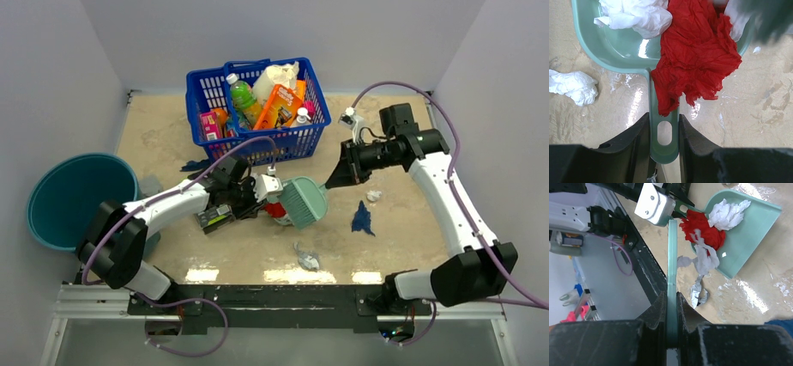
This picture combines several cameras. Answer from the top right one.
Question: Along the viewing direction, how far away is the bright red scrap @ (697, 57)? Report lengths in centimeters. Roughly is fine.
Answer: 10

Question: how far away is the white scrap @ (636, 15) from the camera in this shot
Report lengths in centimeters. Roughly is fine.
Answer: 9

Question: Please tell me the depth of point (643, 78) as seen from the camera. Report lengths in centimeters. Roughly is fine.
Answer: 19

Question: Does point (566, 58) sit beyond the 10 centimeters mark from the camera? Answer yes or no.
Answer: Yes

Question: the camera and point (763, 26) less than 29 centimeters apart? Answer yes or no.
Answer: Yes

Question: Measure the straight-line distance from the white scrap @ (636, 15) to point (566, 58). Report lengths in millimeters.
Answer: 139

